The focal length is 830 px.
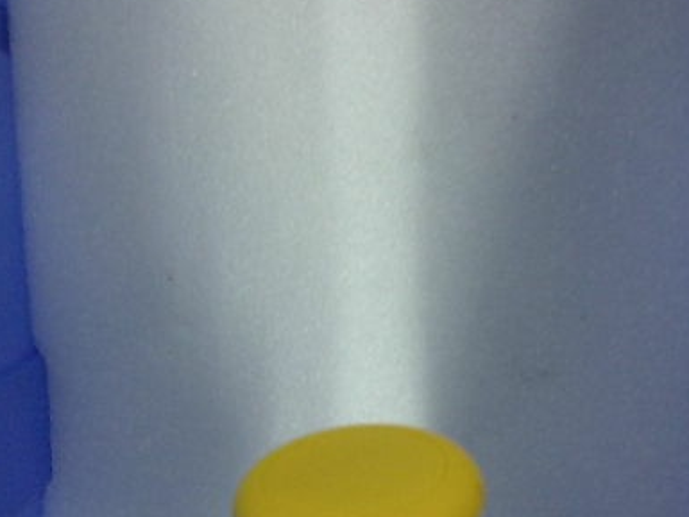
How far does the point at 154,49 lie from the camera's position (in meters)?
0.20

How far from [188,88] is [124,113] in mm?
17

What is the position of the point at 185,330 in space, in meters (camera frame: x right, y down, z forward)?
(-0.040, 0.018, 0.207)

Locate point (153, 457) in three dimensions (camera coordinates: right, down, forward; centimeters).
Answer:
(-4.9, 5.0, 20.8)

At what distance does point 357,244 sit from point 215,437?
0.06 metres

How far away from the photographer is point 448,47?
0.677 feet

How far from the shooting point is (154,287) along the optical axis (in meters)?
0.21

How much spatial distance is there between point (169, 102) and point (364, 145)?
4.8 centimetres

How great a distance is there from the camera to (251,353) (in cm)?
20.8

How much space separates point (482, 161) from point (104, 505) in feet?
0.42

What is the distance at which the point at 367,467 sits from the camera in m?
0.14

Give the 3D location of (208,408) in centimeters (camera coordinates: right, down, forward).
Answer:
(-3.4, 3.8, 20.8)

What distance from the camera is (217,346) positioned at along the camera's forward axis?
0.21 metres

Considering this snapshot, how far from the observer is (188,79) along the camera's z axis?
0.20m

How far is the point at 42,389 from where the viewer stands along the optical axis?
0.662 feet

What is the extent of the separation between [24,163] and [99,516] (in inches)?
3.56

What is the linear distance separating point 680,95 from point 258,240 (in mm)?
109

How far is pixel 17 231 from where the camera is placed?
0.651 ft
